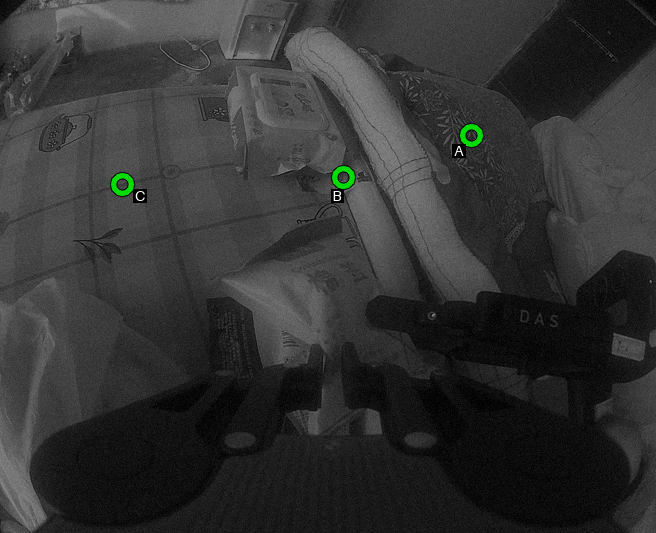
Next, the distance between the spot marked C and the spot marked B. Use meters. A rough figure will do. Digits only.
0.23
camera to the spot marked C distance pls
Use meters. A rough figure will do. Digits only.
0.24
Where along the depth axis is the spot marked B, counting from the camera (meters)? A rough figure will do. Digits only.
0.31
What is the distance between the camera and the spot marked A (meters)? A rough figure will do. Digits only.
0.34
